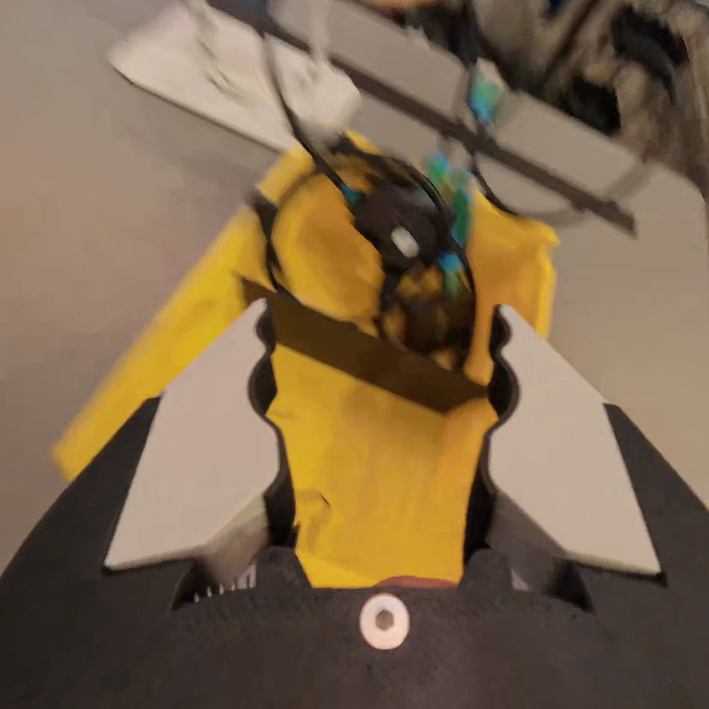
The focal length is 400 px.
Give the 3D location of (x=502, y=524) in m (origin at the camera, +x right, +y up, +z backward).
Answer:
(0.026, -0.029, -0.069)

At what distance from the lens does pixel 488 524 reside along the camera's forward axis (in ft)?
0.240

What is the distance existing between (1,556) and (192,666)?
282 mm

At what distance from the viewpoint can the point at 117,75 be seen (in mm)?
424

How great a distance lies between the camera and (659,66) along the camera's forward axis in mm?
1481

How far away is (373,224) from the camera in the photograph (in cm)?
31.5

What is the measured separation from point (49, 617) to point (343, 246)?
35.6 cm

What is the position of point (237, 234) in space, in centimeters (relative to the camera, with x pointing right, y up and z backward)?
(-7.0, 7.4, -25.2)

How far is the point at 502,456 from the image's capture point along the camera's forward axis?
7.5cm

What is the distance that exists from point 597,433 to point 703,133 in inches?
124.99

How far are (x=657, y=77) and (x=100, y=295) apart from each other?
2161mm

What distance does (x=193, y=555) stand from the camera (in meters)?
0.063

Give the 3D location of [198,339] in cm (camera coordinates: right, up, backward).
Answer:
(-9.1, 1.0, -24.9)

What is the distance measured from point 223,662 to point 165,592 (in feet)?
0.051

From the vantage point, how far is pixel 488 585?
0.184 ft

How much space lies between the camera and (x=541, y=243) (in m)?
0.315

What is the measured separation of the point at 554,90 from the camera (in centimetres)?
194.5
